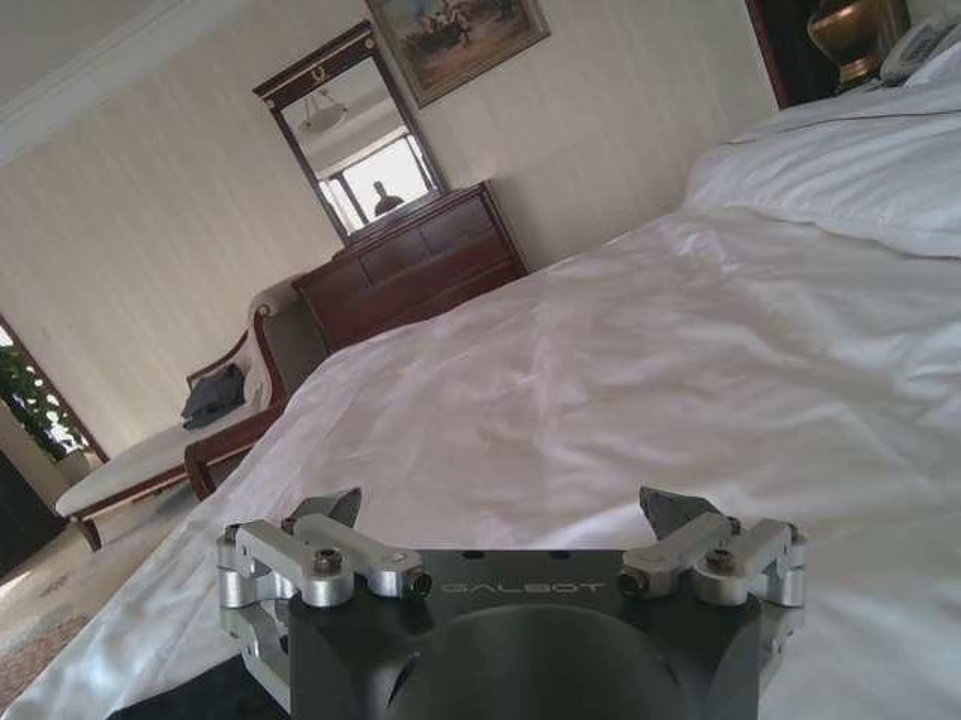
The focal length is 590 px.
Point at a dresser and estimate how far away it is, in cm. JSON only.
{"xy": [448, 254], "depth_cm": 304.1}
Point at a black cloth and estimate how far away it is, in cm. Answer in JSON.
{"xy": [218, 393], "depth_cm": 328.7}
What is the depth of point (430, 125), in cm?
327.6
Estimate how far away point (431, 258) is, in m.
3.06
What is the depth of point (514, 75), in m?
3.16
